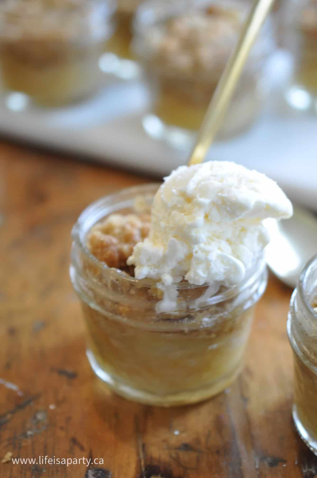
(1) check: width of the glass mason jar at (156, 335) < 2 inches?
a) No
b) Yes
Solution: a
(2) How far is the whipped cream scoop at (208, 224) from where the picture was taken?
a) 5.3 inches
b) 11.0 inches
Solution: b
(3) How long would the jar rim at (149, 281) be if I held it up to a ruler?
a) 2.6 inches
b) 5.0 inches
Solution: a
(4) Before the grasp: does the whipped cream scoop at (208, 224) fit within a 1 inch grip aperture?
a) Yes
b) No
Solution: b
